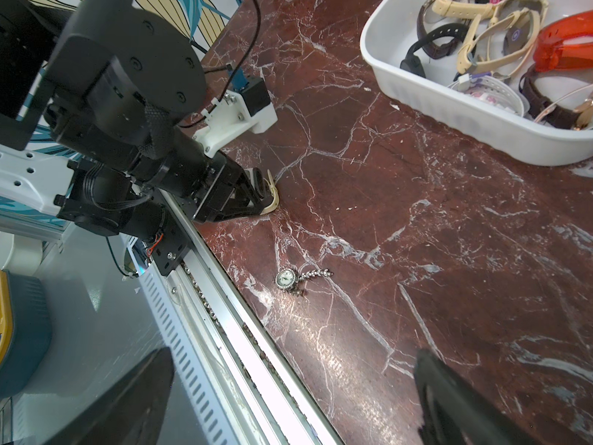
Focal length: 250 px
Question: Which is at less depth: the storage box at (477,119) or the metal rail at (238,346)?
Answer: The storage box

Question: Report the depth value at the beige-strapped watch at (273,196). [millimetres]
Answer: 340 mm

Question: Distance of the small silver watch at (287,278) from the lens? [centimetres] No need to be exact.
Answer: 30 cm

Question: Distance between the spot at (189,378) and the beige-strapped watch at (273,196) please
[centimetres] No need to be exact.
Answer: 25 cm

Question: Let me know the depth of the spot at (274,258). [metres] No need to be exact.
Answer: 0.33 m

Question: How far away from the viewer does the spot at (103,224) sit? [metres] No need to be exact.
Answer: 0.34 m

